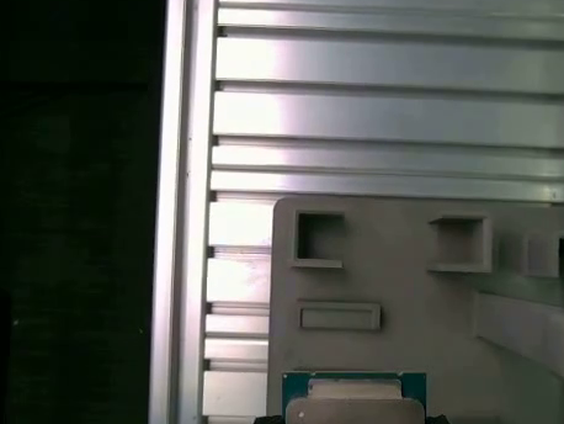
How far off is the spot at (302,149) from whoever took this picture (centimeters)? The spot at (302,149) sits about 36 cm away.
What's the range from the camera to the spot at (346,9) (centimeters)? Depth: 36 cm.
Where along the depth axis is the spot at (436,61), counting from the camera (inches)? Estimated at 14 in.
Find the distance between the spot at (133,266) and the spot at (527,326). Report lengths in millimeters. Straight line: 1074 mm.
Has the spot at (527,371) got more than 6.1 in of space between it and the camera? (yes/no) Yes.
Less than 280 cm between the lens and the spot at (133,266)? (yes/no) Yes.
